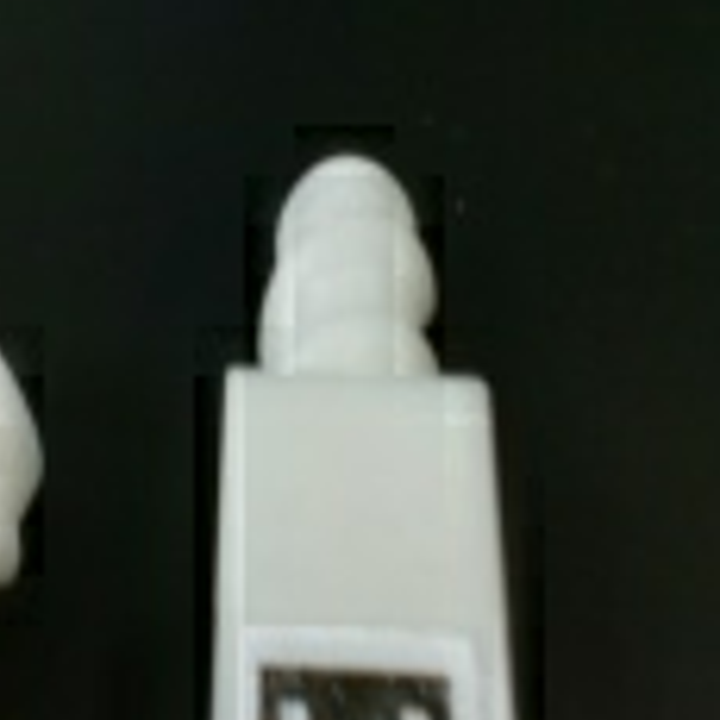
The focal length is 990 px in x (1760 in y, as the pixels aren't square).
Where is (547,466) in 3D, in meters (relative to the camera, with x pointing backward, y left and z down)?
(-0.148, -0.027, 0.009)

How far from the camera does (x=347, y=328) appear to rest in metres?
0.123

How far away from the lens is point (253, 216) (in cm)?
16.2

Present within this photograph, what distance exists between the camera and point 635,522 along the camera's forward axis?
0.146 metres

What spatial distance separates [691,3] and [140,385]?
10.8 cm

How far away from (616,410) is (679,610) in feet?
0.066

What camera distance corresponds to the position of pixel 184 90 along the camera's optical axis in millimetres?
172

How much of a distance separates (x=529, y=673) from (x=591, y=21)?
7.9 cm

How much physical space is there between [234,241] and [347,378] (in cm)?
5.1

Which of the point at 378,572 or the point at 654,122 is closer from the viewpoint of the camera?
the point at 378,572

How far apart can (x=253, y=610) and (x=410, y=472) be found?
0.020 meters

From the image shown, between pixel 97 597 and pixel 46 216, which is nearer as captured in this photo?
pixel 97 597

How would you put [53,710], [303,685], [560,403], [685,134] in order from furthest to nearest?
[685,134] > [560,403] > [53,710] > [303,685]

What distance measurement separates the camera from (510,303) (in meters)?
0.159

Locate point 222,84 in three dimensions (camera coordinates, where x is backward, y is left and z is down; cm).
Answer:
(-17.3, 2.4, -2.7)

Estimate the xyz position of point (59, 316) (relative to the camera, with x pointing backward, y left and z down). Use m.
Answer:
(-0.151, 0.047, -0.004)

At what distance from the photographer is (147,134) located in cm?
16.7

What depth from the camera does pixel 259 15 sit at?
180mm

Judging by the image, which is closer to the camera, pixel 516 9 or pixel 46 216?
pixel 46 216

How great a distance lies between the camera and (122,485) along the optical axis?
0.462ft

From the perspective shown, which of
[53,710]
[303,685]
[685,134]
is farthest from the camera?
[685,134]

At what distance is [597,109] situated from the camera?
177 mm
